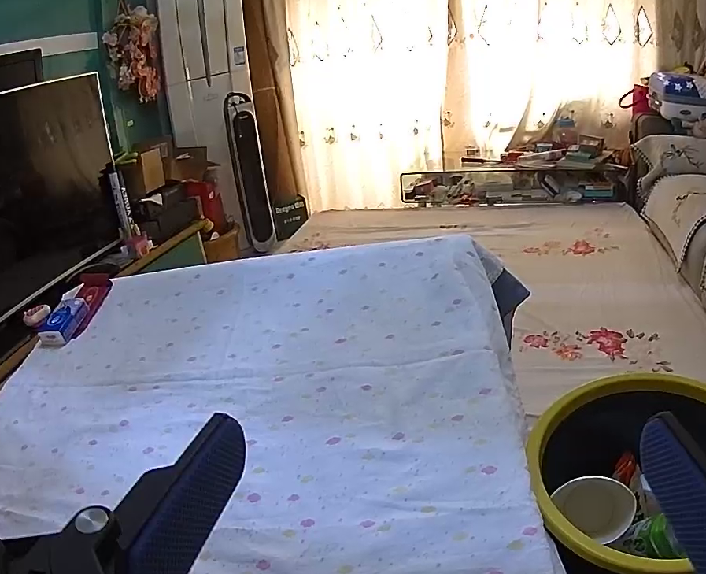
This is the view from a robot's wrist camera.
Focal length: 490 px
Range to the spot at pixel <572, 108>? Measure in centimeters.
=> Close to 251.0 cm.
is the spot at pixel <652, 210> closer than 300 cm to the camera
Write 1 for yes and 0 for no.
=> 1
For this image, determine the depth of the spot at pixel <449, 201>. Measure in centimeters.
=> Depth: 265.8 cm.
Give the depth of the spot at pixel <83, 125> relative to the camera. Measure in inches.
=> 76.4 in or so.
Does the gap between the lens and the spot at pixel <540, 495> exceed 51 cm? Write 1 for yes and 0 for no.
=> 0
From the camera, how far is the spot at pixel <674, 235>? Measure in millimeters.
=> Somewhere near 1456 mm.
